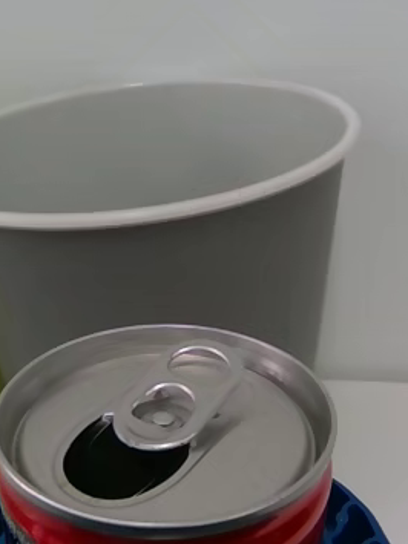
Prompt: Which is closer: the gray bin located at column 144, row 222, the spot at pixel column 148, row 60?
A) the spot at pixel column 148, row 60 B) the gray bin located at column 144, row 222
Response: B

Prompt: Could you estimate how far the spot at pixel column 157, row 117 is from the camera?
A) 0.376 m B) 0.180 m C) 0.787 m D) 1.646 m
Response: A

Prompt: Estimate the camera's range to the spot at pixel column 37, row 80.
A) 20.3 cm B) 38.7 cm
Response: B

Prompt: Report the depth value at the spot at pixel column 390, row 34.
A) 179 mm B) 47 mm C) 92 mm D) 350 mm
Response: D

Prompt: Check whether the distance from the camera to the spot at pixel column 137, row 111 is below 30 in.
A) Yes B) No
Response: A

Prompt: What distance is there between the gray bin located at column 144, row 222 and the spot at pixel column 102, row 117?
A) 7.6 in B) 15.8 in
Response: A

